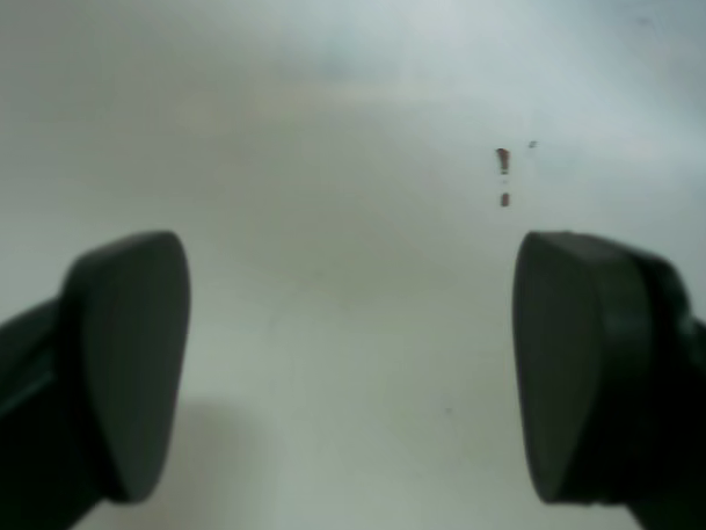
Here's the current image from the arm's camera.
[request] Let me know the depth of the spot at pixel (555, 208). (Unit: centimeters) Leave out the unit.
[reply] 20.6
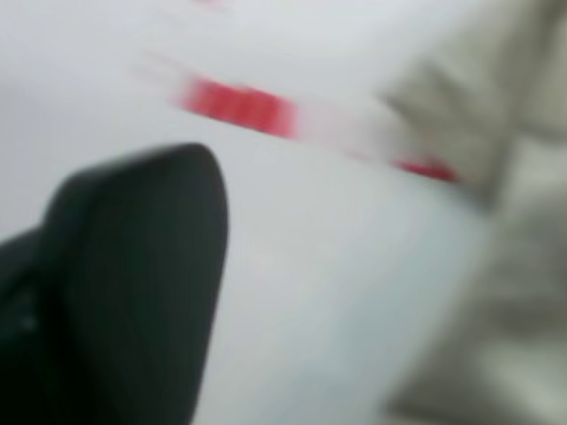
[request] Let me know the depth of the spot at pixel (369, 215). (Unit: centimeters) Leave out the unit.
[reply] 15.5
